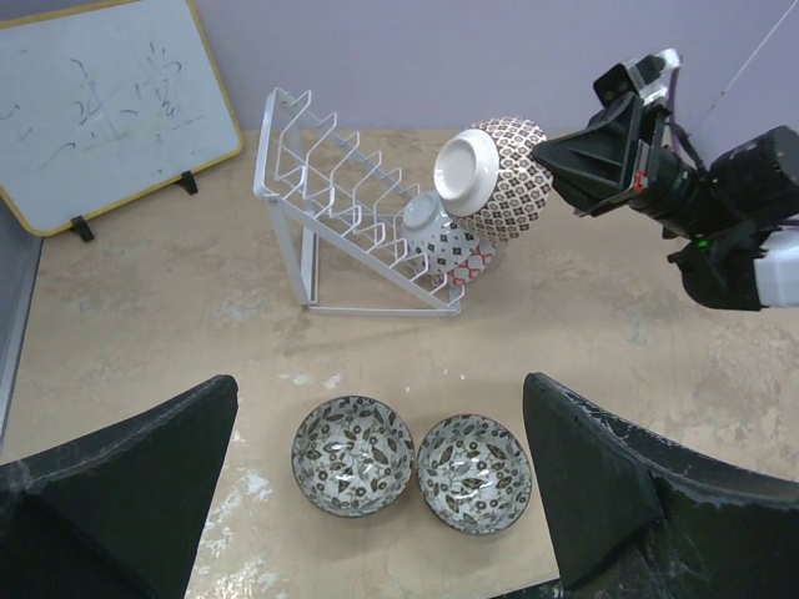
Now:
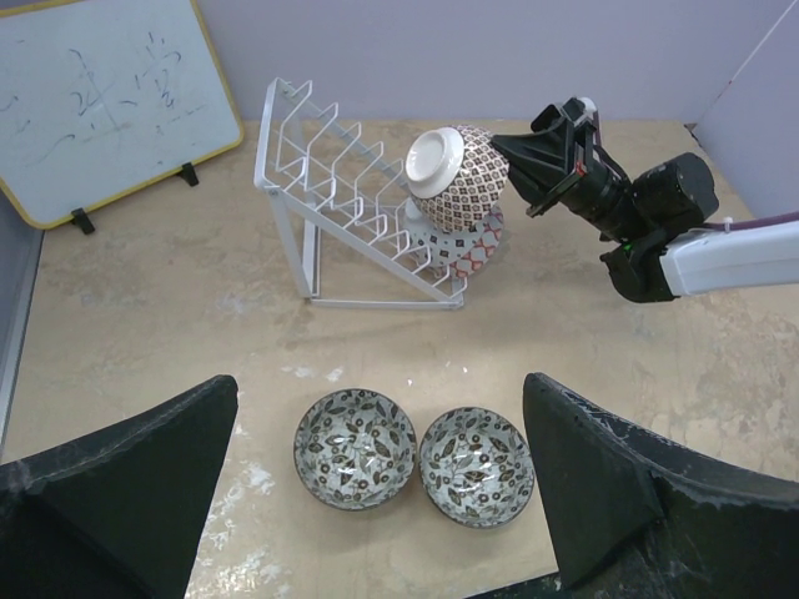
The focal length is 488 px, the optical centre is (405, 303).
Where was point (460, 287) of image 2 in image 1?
[457, 295]
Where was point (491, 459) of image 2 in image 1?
[488, 466]
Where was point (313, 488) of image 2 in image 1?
[311, 495]
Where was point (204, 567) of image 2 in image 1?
[201, 575]
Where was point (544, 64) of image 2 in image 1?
[540, 75]
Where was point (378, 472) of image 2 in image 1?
[376, 479]
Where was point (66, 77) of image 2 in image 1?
[68, 87]
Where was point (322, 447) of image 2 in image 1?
[320, 454]
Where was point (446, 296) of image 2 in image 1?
[443, 303]
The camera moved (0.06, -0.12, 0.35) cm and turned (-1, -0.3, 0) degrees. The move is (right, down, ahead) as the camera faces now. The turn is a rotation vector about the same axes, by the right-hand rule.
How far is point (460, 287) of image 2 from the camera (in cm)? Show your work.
Match in image 1: (457, 295)
Lens distortion: small
Without the rotation = (457, 295) rotated by (1, 0.3, 0) degrees = (460, 286)
Parallax in y = 286 - 287 = -1 px, too small to triangulate
Depth ≈ 64.2 cm
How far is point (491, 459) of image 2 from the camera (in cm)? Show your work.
Match in image 1: (488, 466)
Lens distortion: small
Without the rotation = (488, 466) rotated by (1, 0.3, 0) degrees = (490, 457)
Parallax in y = 457 - 459 = -2 px, too small to triangulate
Depth ≈ 51.9 cm
